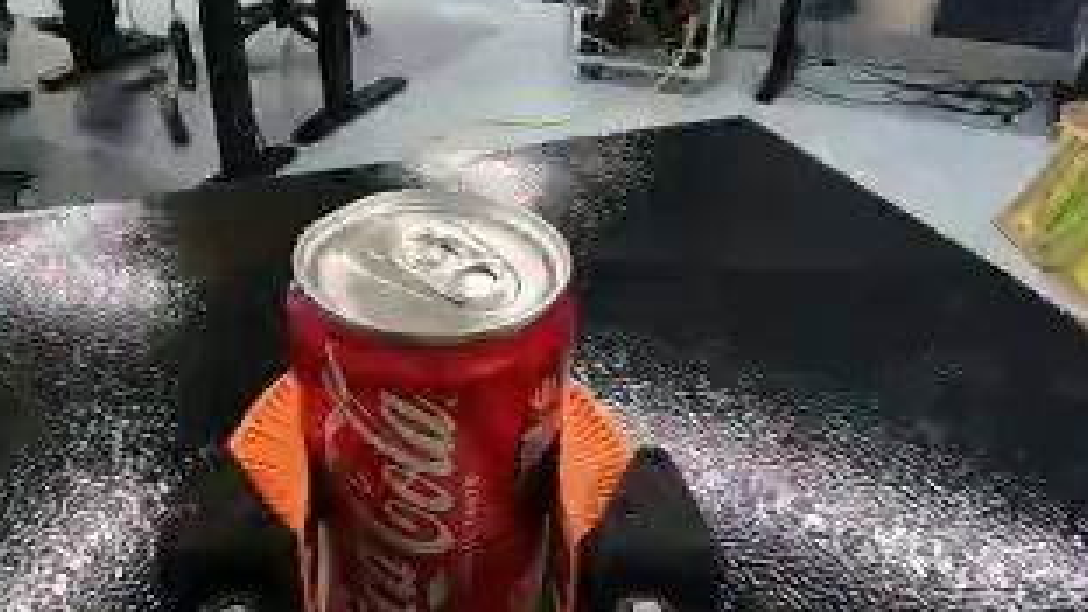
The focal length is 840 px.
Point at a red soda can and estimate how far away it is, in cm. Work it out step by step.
Position in the image: (428, 309)
Opposite edges: (309, 435), (554, 435)
Apparent size = 554 - 309 = 245 px
Actual size ≈ 4.7 cm
Depth = focal length · actual size / apparent size = 840 · 4.7 / 245 = 16.1 cm
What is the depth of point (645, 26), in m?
2.89
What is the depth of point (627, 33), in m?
2.91
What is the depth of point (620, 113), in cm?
267.2
